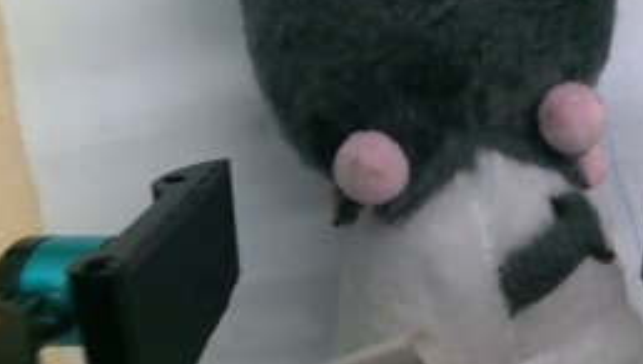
At what distance from the camera does the grey-and-white plush toy at <447, 115> appear, in millimetres? Just the number.
Answer: 72
